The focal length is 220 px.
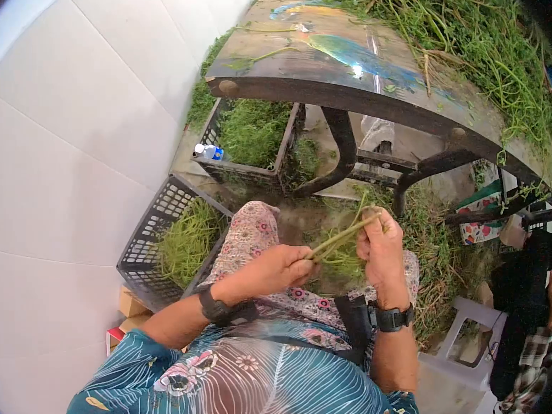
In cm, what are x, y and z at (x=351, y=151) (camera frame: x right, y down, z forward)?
(18.4, -13.6, 49.8)

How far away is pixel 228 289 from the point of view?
26.1 centimetres

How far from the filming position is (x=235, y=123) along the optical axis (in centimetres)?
85.1

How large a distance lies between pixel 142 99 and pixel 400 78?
1.019 metres

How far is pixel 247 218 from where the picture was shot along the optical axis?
48.2 centimetres

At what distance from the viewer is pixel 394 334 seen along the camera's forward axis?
23.4 cm

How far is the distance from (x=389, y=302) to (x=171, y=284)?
92.9cm

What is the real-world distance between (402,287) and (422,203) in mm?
827

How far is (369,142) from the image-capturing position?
603 millimetres

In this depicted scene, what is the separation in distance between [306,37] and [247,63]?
0.108 m

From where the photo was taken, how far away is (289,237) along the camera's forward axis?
965 millimetres

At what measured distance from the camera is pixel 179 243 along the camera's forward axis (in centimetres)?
77.5

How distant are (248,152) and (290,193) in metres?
0.275

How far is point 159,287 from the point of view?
798 mm

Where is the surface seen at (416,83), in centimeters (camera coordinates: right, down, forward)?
(19.7, -17.0, 21.8)

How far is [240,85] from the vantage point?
266mm

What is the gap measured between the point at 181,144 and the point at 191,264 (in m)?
0.690

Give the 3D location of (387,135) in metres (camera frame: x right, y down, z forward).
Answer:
(0.323, -0.204, 0.543)
